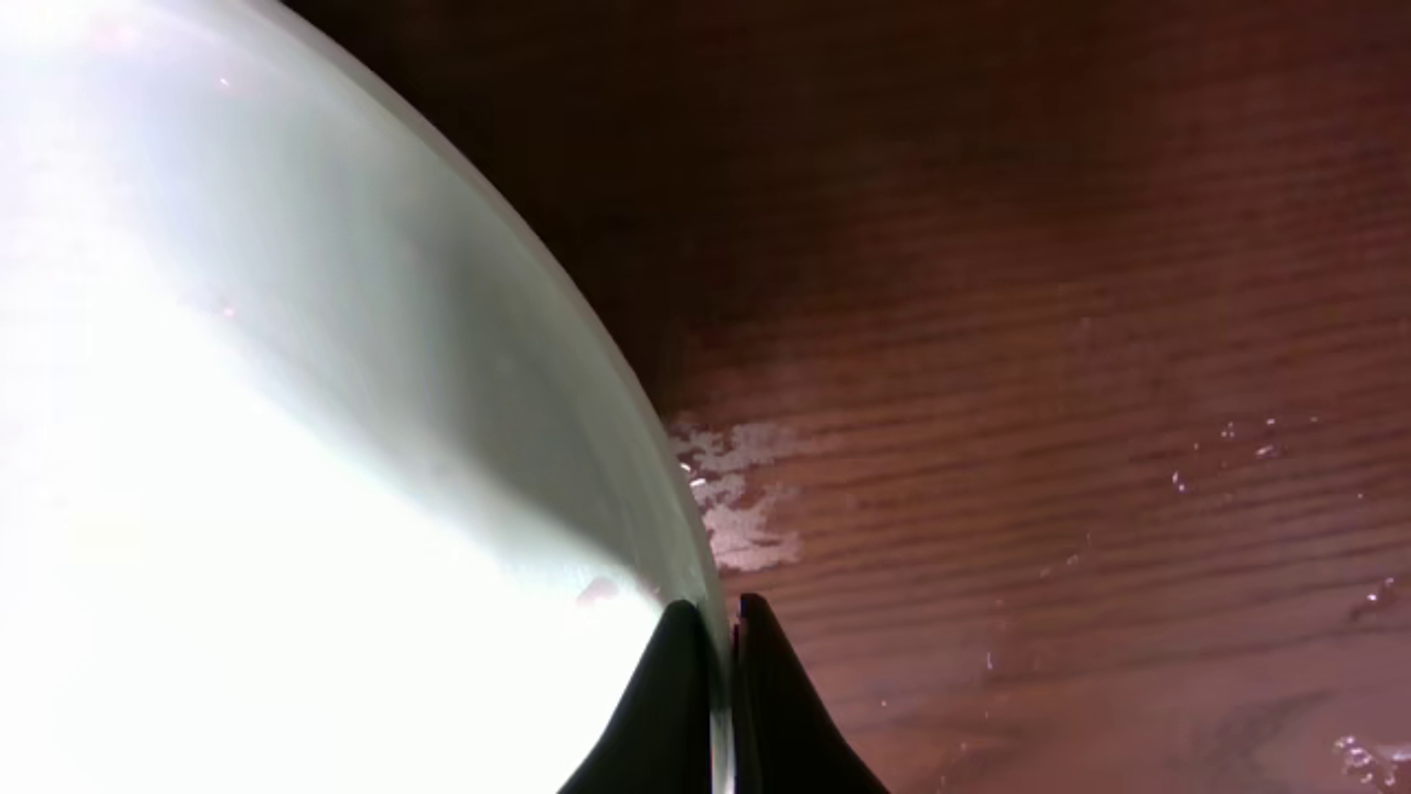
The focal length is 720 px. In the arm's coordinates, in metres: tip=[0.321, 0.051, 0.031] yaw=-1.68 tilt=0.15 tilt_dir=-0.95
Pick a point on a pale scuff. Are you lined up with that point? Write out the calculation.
Pale scuff: at (739, 477)
Going straight down, the gripper lands at: (673, 504)
Offset right in the picture: about 0.012 m
Offset up in the picture: about 0.005 m
Picture right, in the arm's axes = (cos(yaw), sin(yaw)) = (cos(-1.68), sin(-1.68)) = (-0.109, -0.994)
Picture up, in the arm's axes = (-sin(yaw), cos(yaw)) = (0.994, -0.109)
Move = offset right * picture right + offset up * picture up = 0.012 * (-0.109, -0.994) + 0.005 * (0.994, -0.109) = (0.004, -0.012) m
Goal = tip + move = (0.321, 0.051) + (0.004, -0.012) = (0.325, 0.039) m
Distance to move = sqrt(0.004^2 + (-0.012)^2) = 0.013 m
Lined up (within 0.02 m)? 0.013 < 0.02, so yes
